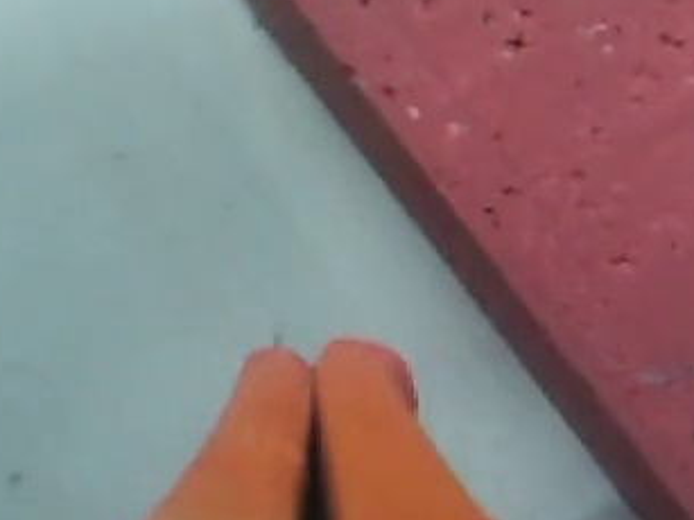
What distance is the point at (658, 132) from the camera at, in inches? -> 5.9 in.
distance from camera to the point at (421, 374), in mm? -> 197 mm.
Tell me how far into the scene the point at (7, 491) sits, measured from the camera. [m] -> 0.192 m.
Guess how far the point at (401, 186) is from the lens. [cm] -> 17.7 cm.
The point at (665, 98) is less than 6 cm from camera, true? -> No.
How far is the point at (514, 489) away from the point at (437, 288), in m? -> 0.037 m.
